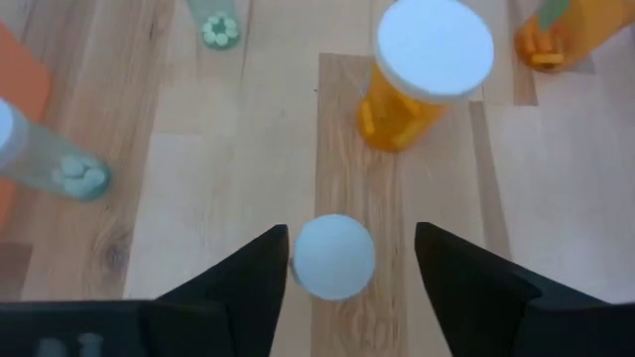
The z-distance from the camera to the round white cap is 9.7 cm.
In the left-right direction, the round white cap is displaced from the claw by 0.6 cm left.
